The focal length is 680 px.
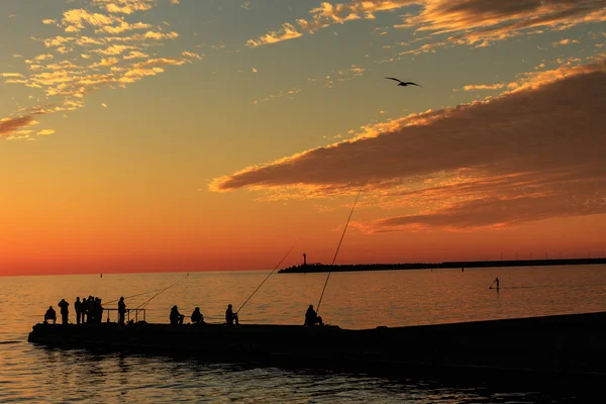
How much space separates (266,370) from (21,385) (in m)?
10.2

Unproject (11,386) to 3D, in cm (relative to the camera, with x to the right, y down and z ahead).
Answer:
(-1212, 766, 2828)

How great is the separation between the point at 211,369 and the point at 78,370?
6.73 meters

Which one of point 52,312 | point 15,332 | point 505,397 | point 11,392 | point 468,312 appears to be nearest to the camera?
point 505,397

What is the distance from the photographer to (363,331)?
2959 centimetres

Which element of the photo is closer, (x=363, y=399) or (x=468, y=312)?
(x=363, y=399)

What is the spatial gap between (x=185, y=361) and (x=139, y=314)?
4203cm

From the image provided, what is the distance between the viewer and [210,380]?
27.2 meters

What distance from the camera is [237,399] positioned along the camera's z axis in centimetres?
2323

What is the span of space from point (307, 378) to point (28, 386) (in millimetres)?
11660

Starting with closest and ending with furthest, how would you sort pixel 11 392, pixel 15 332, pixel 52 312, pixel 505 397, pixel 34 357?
pixel 505 397, pixel 11 392, pixel 34 357, pixel 52 312, pixel 15 332

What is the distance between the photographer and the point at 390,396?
2244cm

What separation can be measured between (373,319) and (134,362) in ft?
98.2

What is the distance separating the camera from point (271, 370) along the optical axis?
2886 cm

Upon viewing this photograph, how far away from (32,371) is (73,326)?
9.76 meters

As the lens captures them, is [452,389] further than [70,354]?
No

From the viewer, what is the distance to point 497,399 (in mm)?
21047

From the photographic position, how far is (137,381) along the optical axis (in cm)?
2791

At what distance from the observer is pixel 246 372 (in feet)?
94.1

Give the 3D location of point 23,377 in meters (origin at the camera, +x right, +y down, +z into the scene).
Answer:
(-12.52, 7.86, 30.50)

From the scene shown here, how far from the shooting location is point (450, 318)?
60.2m

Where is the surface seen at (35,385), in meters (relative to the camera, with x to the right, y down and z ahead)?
(-11.10, 7.61, 28.25)
